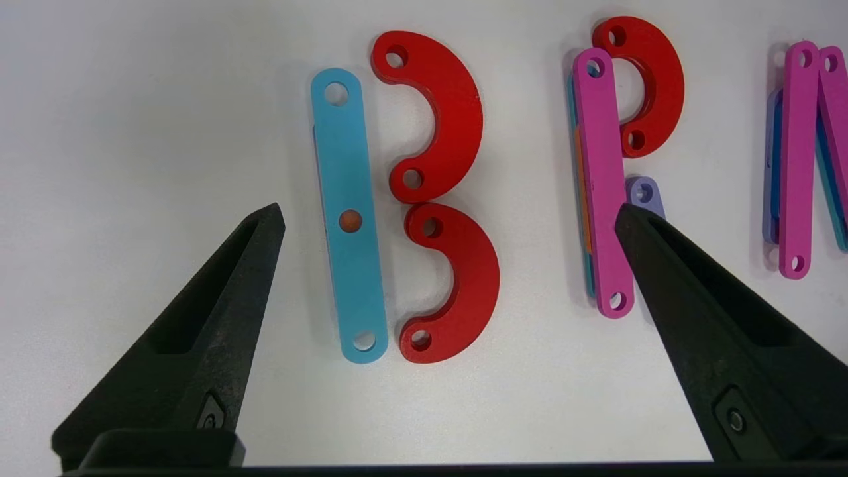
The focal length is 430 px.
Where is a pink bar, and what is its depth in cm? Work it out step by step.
Position in the image: (593, 88)
Edge pixels: (590, 48), (618, 317)
Apparent span = √((618 − 590)² + (317 − 48)²) = 270 px
Actual span ≈ 13.0 cm
Distance = focal length × actual span ÷ apparent span = 430 × 13.0 ÷ 270 = 20.7 cm
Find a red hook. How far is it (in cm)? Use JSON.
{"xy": [431, 70], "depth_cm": 18.2}
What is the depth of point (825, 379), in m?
0.068
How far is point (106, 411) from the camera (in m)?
0.063
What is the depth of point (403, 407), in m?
0.197
